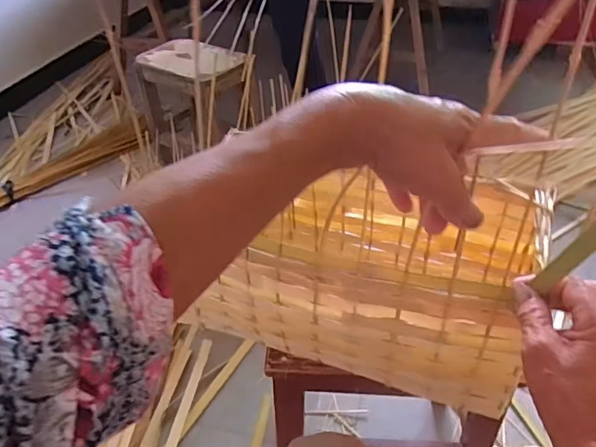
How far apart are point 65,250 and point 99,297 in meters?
0.024

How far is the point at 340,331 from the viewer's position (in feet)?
1.695

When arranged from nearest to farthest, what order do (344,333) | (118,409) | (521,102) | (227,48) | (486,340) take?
1. (118,409)
2. (486,340)
3. (344,333)
4. (227,48)
5. (521,102)

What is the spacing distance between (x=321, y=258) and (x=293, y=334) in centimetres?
14.6

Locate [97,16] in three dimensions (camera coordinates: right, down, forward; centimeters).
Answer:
(-87.7, -90.9, 210.6)

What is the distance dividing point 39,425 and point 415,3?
182.3 cm

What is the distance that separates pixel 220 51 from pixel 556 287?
1269 mm

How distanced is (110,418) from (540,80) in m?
2.305

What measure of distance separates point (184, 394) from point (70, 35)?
178.9 centimetres

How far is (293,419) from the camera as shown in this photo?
2.184 ft

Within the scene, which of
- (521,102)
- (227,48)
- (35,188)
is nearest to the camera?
(227,48)

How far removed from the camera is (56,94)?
2.106 meters

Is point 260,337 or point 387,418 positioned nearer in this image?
point 260,337

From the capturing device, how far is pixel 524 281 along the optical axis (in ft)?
1.301

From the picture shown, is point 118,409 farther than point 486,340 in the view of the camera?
No

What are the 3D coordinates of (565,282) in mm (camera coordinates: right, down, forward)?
(210, 46, 376)

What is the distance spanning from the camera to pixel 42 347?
0.550 feet

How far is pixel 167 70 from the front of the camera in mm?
1380

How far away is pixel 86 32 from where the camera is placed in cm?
212.3

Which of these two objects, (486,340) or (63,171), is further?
(63,171)

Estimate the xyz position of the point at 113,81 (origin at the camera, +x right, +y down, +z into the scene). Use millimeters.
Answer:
(-824, -634, 2148)

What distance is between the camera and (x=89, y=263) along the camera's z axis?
0.180 m

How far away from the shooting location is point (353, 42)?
183.9 cm
